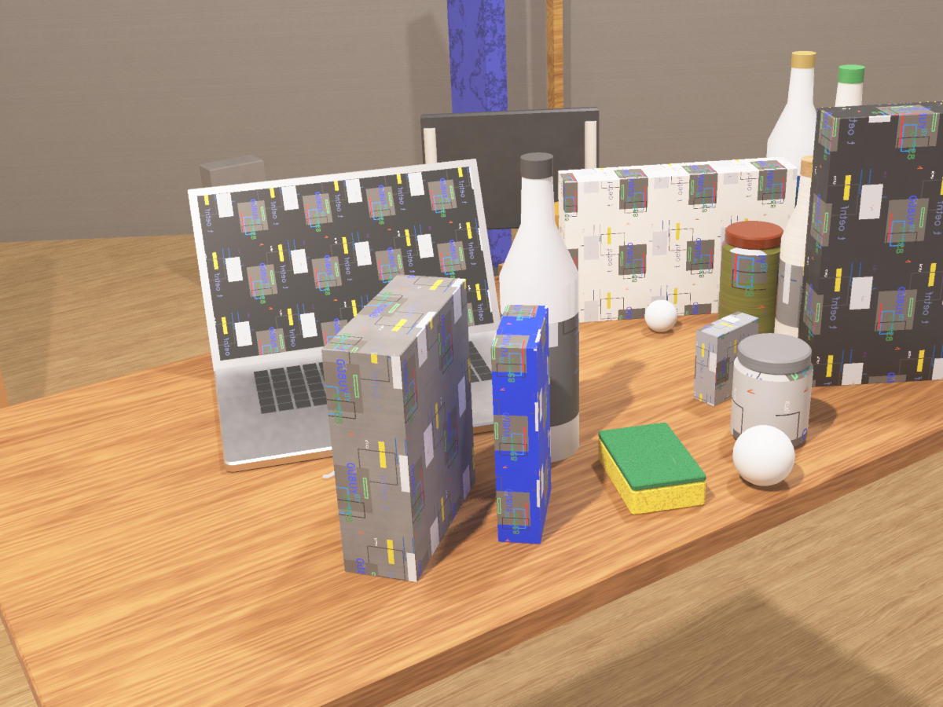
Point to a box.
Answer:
(720, 356)

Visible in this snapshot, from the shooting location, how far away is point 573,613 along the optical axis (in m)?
0.942

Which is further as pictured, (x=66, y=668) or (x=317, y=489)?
(x=317, y=489)

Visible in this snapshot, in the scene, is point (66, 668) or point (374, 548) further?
point (374, 548)

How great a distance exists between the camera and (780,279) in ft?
4.280

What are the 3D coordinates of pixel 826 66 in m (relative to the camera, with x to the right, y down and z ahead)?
(1.385, -1.122, 4.418)

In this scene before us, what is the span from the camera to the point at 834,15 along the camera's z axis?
170.83 inches

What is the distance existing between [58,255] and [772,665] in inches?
133.34

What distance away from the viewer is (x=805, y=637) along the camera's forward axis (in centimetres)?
219.2

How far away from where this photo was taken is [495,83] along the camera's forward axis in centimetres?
378.7

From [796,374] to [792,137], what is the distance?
0.493 metres

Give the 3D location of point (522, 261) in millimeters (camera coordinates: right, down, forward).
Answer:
(47, -85, 1055)

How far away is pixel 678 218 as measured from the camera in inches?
55.13

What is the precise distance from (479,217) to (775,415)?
0.478m

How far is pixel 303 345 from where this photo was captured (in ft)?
4.453

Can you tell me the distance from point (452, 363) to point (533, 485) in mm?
128

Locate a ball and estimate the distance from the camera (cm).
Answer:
[661,316], 138.6 cm

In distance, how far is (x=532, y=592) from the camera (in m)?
0.934
